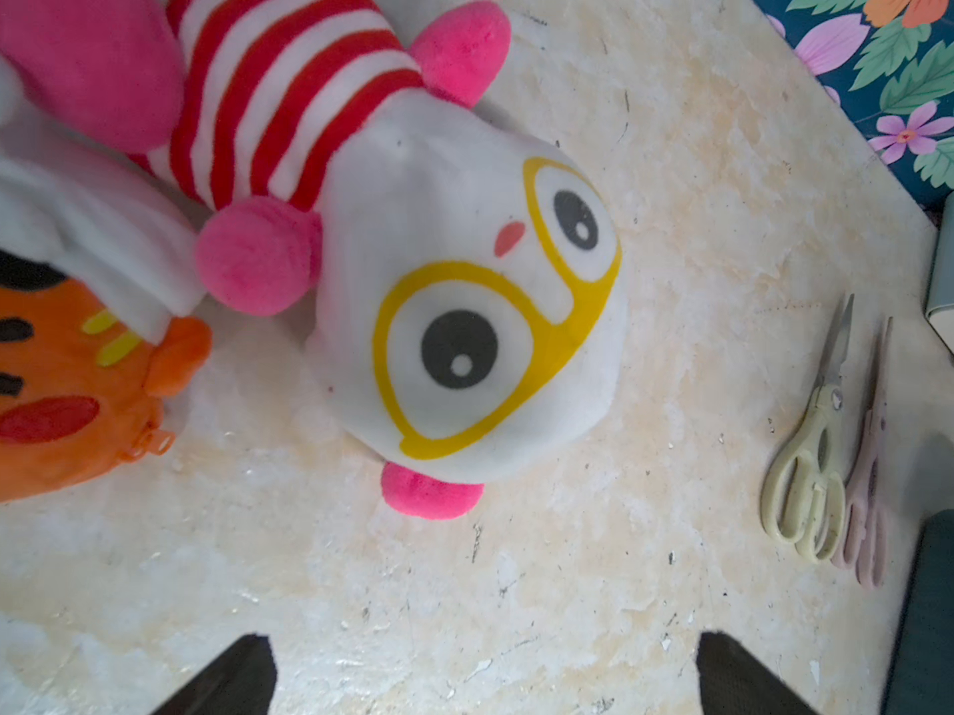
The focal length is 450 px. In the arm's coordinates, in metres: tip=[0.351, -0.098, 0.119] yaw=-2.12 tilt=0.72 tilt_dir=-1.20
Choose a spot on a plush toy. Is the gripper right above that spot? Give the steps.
Plush toy: at (35, 281)
Spot straight below the gripper: (375, 552)
Error right in the picture: about -0.092 m
Error up in the picture: about 0.077 m
Picture right, in the arm's axes = (cos(yaw), sin(yaw)) = (cos(-2.12), sin(-2.12)) = (-0.522, -0.853)
Picture up, in the arm's axes = (-sin(yaw), cos(yaw)) = (0.853, -0.522)
Move = error right * picture right + error up * picture up = -0.092 * (-0.522, -0.853) + 0.077 * (0.853, -0.522) = (0.114, 0.038) m
New position = tip + move = (0.351, -0.098) + (0.114, 0.038) = (0.465, -0.060) m
Length of the move = sqrt(0.114^2 + 0.038^2) = 0.120 m
Lined up (within 0.02 m)? 0.120 >= 0.02, so no
